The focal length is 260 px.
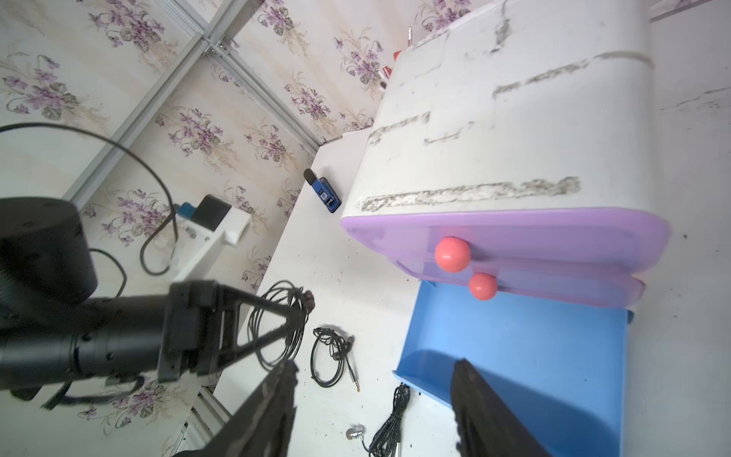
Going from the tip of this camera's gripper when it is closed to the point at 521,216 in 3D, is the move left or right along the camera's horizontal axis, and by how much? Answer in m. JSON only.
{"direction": "right", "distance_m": 0.078}

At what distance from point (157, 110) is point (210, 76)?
181mm

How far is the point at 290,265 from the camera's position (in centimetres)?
64.4

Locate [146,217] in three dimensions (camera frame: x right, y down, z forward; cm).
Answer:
(-49.5, -2.1, 57.2)

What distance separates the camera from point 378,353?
0.392m

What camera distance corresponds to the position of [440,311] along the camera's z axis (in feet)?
1.191

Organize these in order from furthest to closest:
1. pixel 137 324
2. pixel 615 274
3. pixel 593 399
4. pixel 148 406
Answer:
pixel 148 406 > pixel 593 399 > pixel 137 324 > pixel 615 274

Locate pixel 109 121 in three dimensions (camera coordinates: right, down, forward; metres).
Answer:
(-0.531, -0.203, 0.525)

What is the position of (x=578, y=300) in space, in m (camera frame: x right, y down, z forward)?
(0.169, 0.055, 0.206)

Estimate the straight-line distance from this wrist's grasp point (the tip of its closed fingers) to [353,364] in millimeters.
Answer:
348

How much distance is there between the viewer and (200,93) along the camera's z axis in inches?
25.80

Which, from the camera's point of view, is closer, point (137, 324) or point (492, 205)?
point (492, 205)

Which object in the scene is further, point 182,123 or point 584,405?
point 182,123

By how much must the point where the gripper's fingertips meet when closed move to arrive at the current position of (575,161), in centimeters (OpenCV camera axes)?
(10.0, -8.1, 2.9)

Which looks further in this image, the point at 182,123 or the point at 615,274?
the point at 182,123

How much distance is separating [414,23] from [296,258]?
0.542m

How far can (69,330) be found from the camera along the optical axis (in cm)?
17.8

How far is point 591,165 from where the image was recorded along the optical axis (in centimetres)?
11.9

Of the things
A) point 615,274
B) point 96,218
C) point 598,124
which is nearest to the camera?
point 598,124

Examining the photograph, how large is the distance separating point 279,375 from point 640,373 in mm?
319

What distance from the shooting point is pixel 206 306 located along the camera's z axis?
19.9cm

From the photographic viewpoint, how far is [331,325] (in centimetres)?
47.4

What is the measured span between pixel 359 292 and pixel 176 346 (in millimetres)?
314

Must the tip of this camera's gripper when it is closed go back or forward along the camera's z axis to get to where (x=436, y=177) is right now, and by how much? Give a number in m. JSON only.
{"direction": "forward", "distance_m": 0.077}

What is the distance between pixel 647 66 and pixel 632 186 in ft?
0.223

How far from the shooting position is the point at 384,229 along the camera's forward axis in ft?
0.649

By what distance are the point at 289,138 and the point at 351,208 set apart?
2.379 ft
